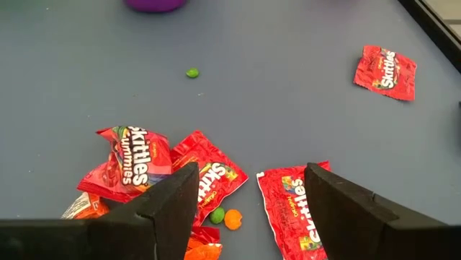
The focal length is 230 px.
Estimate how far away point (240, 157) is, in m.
0.237
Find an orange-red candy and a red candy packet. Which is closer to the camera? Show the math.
Orange-red candy: pixel (233, 217), depth ≈ 20.1 cm
Red candy packet: pixel (386, 69), depth ≈ 30.3 cm
Compare the depths: 20.1 < 30.3
Closer to the camera: orange-red candy
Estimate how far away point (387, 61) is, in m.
0.307
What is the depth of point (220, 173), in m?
0.217
